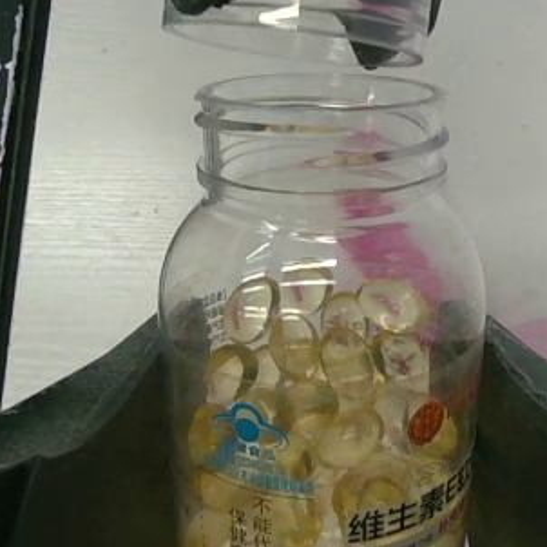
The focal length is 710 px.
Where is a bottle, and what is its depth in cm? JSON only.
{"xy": [323, 292], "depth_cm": 9.7}
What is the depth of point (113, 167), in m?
0.387
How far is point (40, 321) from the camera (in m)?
0.362
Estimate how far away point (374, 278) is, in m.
0.097
